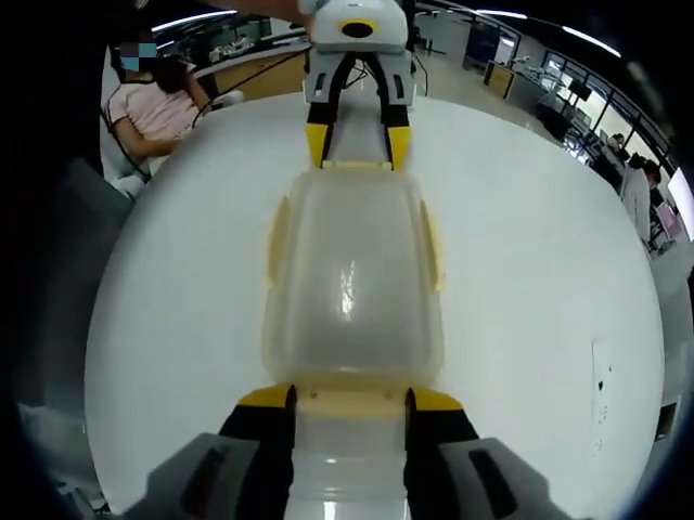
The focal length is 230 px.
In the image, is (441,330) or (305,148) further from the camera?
(305,148)

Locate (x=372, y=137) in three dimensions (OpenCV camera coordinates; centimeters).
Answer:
(2.8, -16.9, 23.2)

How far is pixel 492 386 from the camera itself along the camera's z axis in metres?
0.12

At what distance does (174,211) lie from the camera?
188 millimetres

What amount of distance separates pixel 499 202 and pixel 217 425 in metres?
0.32

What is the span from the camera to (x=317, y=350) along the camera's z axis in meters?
0.12

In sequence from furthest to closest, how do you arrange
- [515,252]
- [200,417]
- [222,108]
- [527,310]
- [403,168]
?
[222,108] → [403,168] → [515,252] → [527,310] → [200,417]

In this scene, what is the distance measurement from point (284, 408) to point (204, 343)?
0.09m

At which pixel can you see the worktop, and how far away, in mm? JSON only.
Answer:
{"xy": [542, 303], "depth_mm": 147}

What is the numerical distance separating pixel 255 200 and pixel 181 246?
8.3 cm

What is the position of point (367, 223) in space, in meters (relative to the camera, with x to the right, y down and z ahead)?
(0.013, -0.039, 0.157)

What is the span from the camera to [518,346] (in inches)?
5.24

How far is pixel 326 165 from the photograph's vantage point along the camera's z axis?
0.18 meters

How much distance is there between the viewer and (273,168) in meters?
0.21

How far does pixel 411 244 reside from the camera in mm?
151

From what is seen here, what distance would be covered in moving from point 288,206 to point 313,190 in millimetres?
24

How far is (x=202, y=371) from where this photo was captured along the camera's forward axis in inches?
4.99

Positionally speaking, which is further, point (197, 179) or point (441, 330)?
point (197, 179)
